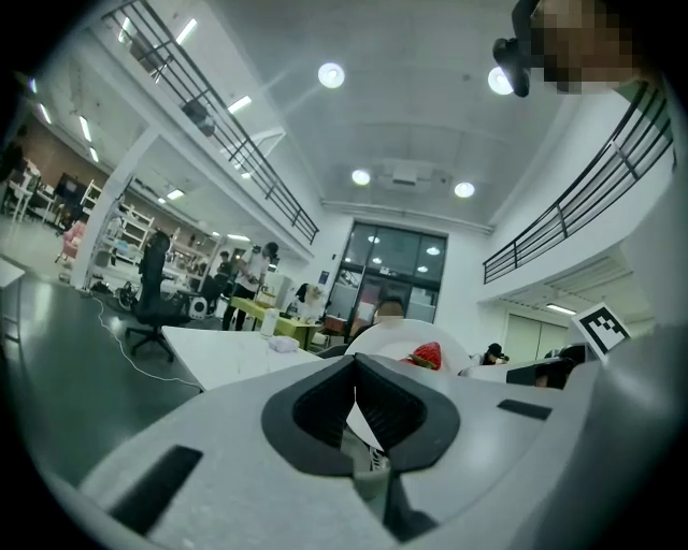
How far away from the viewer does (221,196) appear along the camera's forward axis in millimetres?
2777

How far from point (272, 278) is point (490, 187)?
25.767 ft

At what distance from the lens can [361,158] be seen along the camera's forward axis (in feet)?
15.201

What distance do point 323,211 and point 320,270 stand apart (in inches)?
104.13

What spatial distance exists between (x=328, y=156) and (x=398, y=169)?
245.5 centimetres

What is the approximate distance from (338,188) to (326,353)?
21.684 feet

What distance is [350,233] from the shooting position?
6391 millimetres

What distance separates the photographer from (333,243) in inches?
242.98

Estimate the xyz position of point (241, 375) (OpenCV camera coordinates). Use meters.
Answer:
(-0.394, 0.370, 0.476)

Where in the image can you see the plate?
(400,335)

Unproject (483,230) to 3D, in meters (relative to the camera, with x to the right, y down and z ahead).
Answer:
(4.806, -1.591, 4.756)

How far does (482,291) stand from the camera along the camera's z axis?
4.313 m

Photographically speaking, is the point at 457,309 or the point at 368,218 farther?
the point at 368,218

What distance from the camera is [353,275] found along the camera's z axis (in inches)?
234.40

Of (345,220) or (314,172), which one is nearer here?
(314,172)

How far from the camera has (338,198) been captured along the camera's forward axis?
6.671 metres

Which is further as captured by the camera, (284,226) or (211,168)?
(284,226)

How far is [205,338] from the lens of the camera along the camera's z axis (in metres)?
0.600
